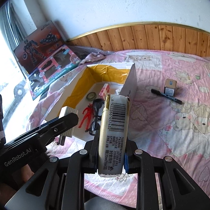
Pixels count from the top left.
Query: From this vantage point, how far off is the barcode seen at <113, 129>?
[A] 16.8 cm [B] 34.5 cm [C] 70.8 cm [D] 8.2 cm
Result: D
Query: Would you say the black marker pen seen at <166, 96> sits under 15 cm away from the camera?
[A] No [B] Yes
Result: A
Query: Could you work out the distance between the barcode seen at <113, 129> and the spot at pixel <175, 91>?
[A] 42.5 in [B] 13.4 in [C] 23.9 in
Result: B
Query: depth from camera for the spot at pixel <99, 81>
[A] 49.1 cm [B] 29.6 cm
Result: A
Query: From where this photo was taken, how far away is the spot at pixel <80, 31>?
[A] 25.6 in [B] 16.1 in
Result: A
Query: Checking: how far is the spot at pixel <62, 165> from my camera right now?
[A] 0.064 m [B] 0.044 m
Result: A
